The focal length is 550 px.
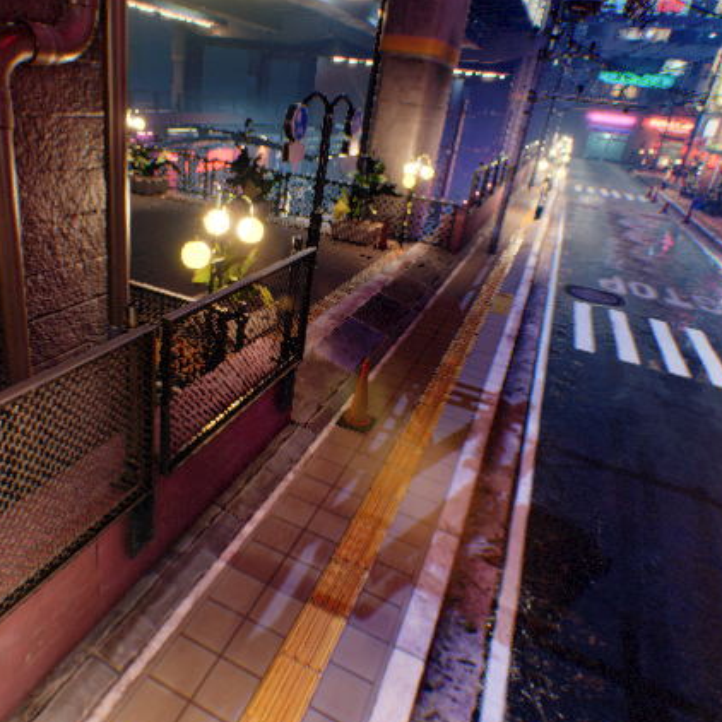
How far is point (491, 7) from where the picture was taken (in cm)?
3123

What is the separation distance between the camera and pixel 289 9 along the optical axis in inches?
1609

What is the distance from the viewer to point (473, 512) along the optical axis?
5.98 m

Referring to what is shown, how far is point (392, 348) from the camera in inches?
350

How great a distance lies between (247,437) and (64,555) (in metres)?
2.48

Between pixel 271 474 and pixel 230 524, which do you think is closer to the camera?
pixel 230 524

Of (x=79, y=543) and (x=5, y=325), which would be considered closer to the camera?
(x=79, y=543)

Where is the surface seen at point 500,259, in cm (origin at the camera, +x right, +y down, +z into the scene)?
(371, -283, 1530)

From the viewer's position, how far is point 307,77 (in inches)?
2838

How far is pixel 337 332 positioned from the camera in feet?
28.1

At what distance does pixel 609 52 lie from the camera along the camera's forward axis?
6491cm

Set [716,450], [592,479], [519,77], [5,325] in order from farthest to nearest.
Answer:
1. [519,77]
2. [716,450]
3. [592,479]
4. [5,325]

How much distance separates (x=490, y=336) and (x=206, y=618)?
7268 millimetres

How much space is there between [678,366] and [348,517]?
8.10 meters

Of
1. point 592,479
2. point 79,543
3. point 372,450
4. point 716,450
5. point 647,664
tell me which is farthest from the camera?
point 716,450

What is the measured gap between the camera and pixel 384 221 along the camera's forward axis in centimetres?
1470

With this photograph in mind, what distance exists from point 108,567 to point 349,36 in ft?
156

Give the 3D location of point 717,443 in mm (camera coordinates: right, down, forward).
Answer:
(4866, 1102, 8293)

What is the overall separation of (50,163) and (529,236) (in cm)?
1705

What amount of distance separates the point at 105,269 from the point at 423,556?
152 inches

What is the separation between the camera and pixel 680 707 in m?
4.50

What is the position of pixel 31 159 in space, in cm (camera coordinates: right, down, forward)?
(-246, -150, 374)

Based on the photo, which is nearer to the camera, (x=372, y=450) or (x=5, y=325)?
(x=5, y=325)
